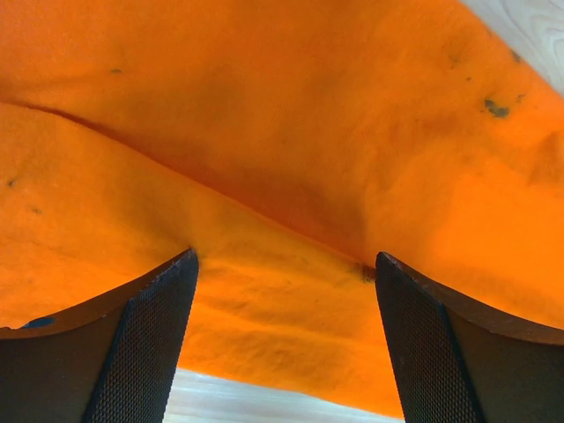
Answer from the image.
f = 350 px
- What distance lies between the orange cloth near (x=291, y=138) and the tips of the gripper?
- The fingertips are 5.2 cm from the orange cloth near (x=291, y=138).
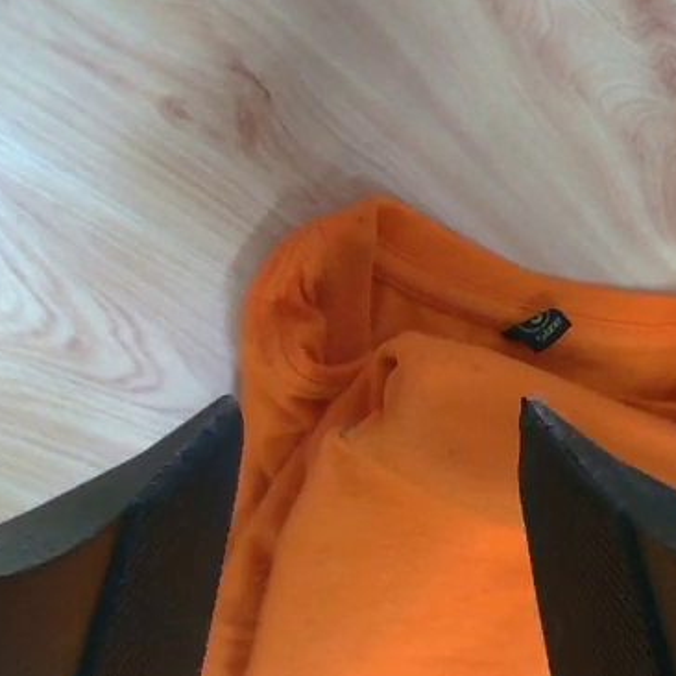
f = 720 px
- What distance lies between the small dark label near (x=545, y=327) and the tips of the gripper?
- The fingertips are 11.2 cm from the small dark label near (x=545, y=327).
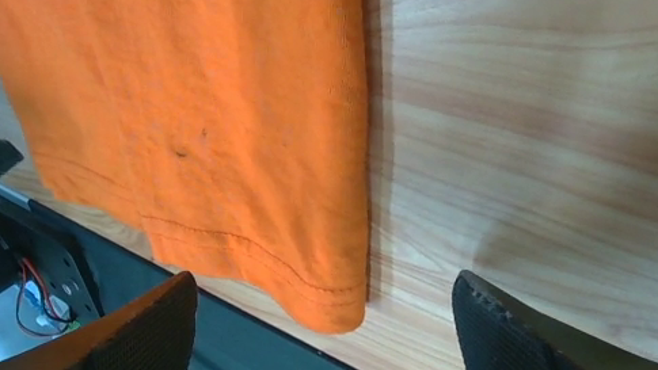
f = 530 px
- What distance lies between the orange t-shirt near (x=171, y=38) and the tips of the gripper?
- The fingertips are 9.0 cm from the orange t-shirt near (x=171, y=38).
